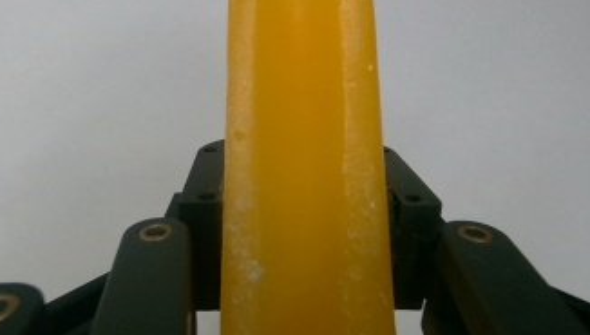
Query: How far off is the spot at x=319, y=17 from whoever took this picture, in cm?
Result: Approx. 9.0 cm.
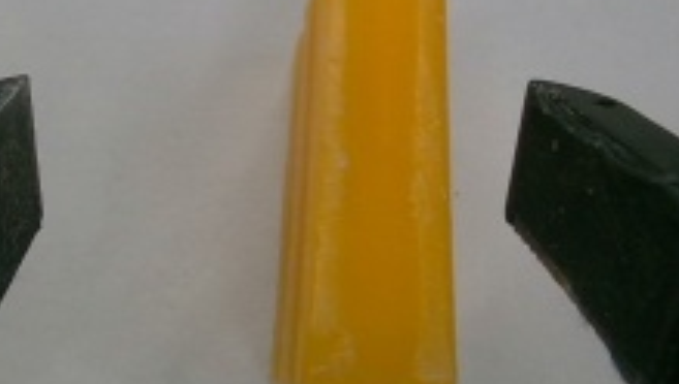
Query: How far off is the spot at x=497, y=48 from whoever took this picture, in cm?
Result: Approx. 24.1 cm.
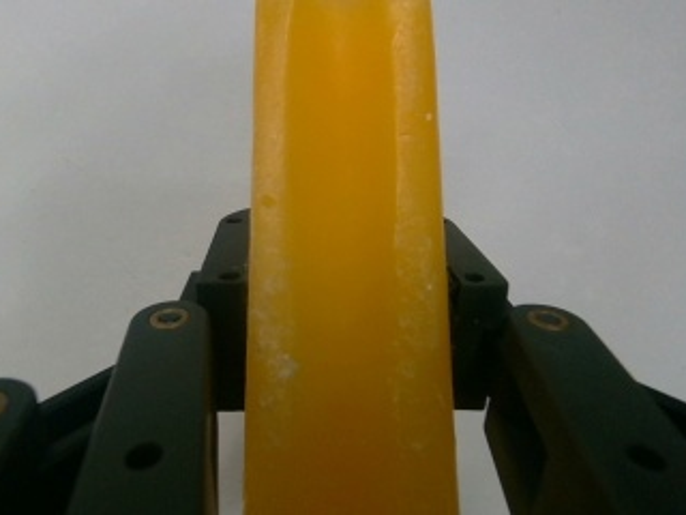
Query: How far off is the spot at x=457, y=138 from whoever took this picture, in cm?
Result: Approx. 18.9 cm.
